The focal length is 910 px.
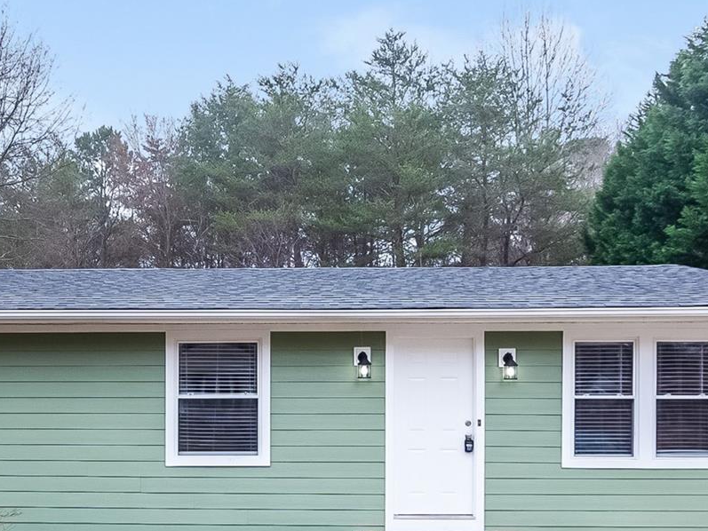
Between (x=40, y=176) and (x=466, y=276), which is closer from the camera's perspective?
(x=466, y=276)

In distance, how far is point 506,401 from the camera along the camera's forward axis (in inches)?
338

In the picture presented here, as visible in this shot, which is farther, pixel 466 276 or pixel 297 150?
pixel 297 150

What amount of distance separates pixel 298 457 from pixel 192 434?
101cm

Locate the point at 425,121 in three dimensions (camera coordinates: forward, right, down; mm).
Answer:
(20208, 1426, -3067)

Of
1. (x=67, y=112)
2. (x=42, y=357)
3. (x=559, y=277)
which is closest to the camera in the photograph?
(x=42, y=357)

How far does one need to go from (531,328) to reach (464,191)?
11.9m

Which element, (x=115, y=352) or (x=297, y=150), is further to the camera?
(x=297, y=150)

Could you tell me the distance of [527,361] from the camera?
862cm

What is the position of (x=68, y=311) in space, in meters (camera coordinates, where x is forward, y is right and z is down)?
(7.78, -2.53, 0.41)

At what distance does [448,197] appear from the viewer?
2037cm

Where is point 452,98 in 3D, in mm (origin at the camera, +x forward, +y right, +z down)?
(20771, 2033, -3640)

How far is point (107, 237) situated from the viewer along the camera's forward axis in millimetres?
20871

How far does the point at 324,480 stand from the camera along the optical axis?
27.4ft

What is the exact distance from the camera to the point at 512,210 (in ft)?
66.9

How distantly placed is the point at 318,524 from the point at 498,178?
13083mm

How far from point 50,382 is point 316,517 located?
2768 mm

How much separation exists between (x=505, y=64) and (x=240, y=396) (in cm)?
1503

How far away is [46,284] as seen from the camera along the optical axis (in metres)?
9.11

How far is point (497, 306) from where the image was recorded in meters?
8.30

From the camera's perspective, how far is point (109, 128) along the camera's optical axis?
22.2m

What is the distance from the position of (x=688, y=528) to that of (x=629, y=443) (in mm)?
935

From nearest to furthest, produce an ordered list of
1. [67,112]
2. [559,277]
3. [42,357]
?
[42,357] < [559,277] < [67,112]
